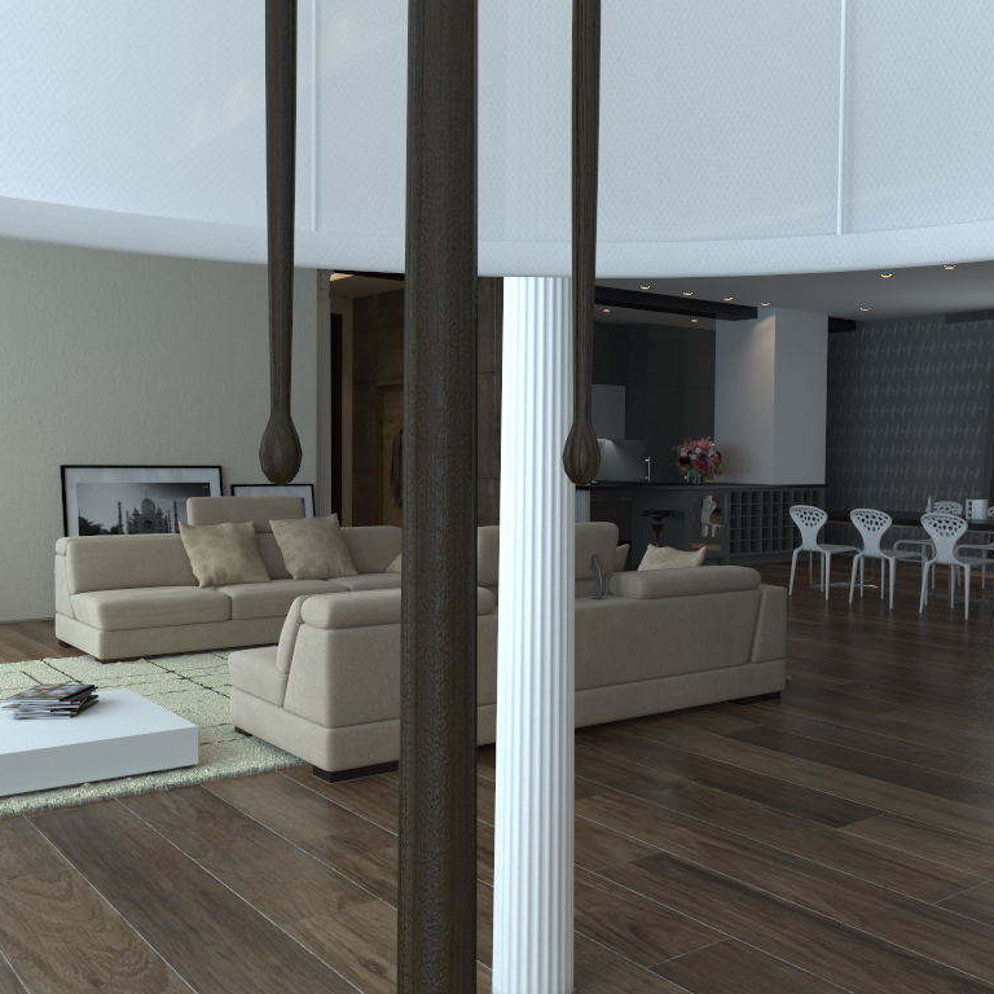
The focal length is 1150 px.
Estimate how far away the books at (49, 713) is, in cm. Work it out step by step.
Endpoints: (13, 714), (76, 713)
Actual size: about 25.9 cm
Apparent size = sqrt((76 - 13)^2 + (714 - 713)^2) = 63 px
Depth = focal length * actual size / apparent size = 1150 * 25.9 / 63 = 472.8 cm
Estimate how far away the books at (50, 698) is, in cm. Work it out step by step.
Endpoints: (14, 700), (87, 692)
Actual size: about 30.3 cm
Apparent size = sqrt((87 - 14)^2 + (700 - 692)^2) = 73 px
Depth = focal length * actual size / apparent size = 1150 * 30.3 / 73 = 477.3 cm
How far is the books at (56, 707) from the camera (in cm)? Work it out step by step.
Endpoints: (2, 709), (98, 696)
Actual size: about 39.7 cm
Apparent size = sqrt((98 - 2)^2 + (709 - 696)^2) = 97 px
Depth = focal length * actual size / apparent size = 1150 * 39.7 / 97 = 470.7 cm
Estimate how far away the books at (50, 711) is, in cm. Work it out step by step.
Endpoints: (13, 716), (97, 702)
Actual size: about 34.8 cm
Apparent size = sqrt((97 - 13)^2 + (716 - 702)^2) = 85 px
Depth = focal length * actual size / apparent size = 1150 * 34.8 / 85 = 470.8 cm
